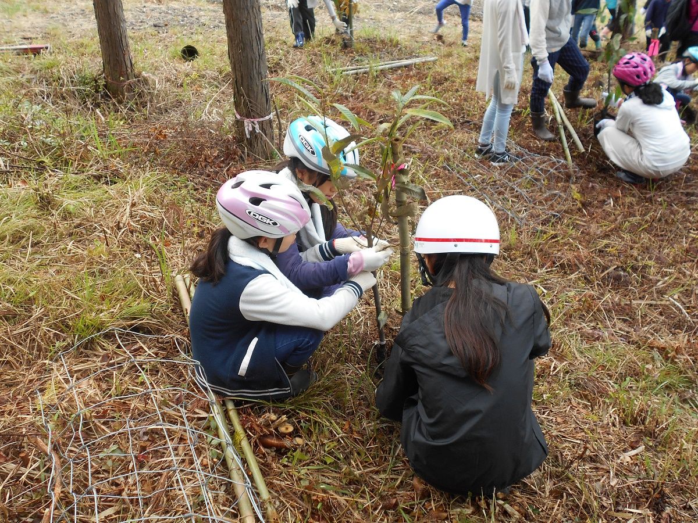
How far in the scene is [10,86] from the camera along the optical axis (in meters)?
5.11

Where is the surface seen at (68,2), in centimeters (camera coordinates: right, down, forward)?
(-520, -481, 988)

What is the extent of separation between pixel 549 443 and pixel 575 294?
1.53 meters

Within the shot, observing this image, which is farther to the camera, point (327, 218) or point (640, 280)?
point (640, 280)

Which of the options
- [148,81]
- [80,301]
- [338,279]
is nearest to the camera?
[338,279]

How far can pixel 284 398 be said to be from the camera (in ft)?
8.79

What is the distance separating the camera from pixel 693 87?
244 inches

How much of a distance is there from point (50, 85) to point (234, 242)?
3988mm

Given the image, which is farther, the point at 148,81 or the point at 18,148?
the point at 148,81

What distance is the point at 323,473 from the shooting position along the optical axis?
8.02ft

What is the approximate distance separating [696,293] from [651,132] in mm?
1742

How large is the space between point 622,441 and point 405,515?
4.09 feet

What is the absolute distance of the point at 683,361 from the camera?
3.39 m

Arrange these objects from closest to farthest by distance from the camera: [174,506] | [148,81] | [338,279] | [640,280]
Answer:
[174,506]
[338,279]
[640,280]
[148,81]

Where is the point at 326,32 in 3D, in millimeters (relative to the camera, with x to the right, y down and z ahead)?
(-324, -3308, 7691)

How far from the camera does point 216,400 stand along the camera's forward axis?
2.60 metres

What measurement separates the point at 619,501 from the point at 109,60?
17.1ft

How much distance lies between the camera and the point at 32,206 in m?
3.81

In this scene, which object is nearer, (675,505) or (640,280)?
(675,505)

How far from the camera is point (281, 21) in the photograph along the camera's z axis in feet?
28.1

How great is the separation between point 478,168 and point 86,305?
3.68 metres

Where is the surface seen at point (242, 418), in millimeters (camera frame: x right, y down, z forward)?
(-515, 761, 2582)

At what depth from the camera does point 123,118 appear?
491 cm
